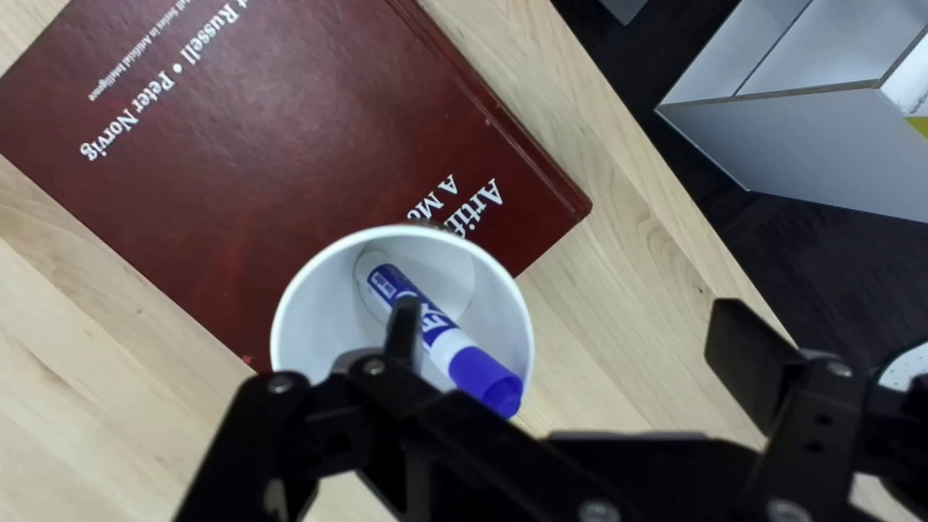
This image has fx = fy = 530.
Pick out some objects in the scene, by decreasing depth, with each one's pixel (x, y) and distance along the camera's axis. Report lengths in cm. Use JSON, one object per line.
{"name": "white box", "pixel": [821, 117], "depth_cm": 71.6}
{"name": "dark red book", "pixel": [217, 147], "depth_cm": 26.3}
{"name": "blue marker", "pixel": [473, 371], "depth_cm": 18.0}

